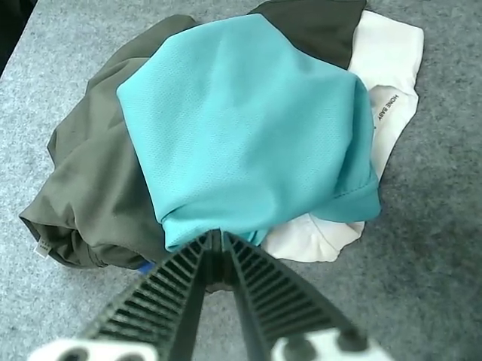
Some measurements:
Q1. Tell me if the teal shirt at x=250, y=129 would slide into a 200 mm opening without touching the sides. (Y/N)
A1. Y

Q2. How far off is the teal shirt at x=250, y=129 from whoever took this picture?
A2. 7.8 in

